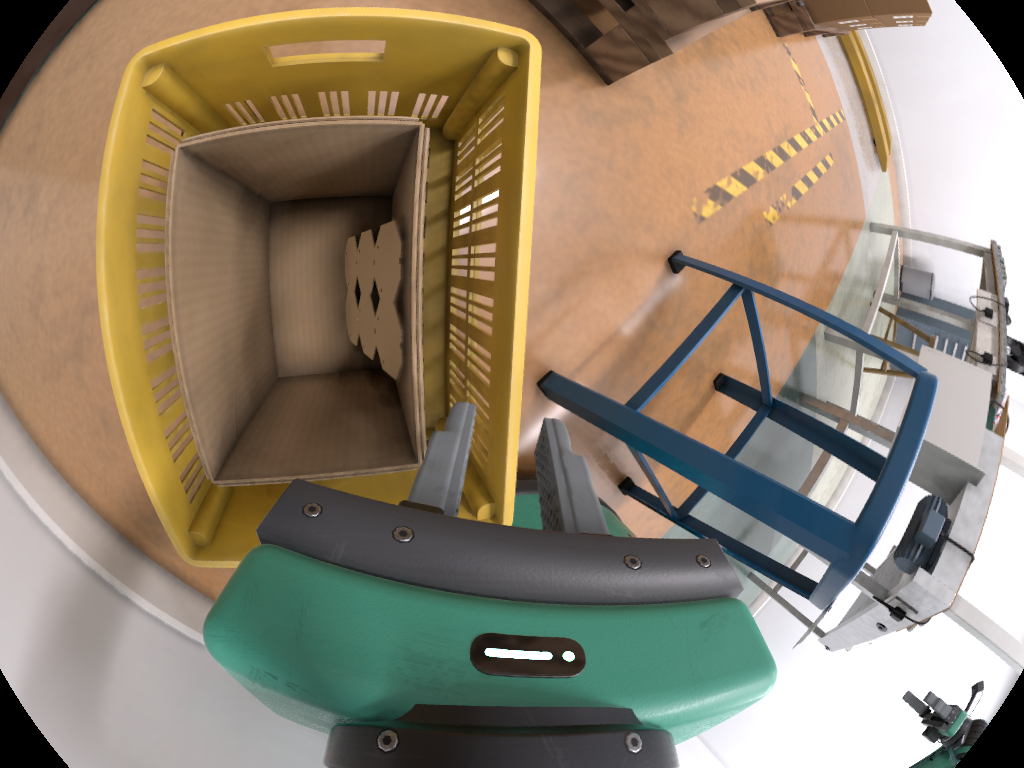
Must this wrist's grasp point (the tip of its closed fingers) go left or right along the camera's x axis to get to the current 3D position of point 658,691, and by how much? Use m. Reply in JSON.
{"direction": "right", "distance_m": 0.027}

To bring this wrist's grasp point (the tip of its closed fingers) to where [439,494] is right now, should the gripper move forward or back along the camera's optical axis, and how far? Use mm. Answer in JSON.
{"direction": "back", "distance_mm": 67}

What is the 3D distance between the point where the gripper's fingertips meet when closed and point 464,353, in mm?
196

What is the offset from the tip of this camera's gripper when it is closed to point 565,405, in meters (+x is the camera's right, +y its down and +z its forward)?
(0.075, 0.008, 0.310)

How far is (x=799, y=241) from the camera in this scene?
0.695 meters

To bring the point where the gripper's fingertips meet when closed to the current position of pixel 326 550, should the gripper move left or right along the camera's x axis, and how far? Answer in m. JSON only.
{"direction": "left", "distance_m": 0.033}

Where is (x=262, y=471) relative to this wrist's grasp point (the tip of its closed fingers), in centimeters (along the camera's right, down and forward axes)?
(-15.9, 3.6, 2.1)

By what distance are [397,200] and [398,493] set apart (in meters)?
0.272

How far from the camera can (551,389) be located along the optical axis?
487 millimetres

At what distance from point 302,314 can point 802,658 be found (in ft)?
10.891

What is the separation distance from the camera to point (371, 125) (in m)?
0.144

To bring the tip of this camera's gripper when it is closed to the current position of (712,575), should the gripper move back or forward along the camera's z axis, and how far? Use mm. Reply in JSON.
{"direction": "back", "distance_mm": 97}

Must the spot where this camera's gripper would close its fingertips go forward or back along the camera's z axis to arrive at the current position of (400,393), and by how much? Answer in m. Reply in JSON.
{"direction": "forward", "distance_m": 0.139}

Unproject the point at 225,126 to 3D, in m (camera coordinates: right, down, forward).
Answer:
(-0.295, -0.265, 0.206)

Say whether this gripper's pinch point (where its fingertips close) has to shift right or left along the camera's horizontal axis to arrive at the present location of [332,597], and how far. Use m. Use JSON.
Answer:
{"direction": "left", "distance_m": 0.027}

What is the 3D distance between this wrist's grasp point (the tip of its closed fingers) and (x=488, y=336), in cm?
12.7

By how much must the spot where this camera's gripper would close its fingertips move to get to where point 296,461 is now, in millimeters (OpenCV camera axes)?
(-141, 31, 38)

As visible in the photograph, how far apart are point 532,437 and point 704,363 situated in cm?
40.0

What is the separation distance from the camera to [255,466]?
0.617 ft

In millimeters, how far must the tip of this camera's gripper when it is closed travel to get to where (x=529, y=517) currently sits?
275
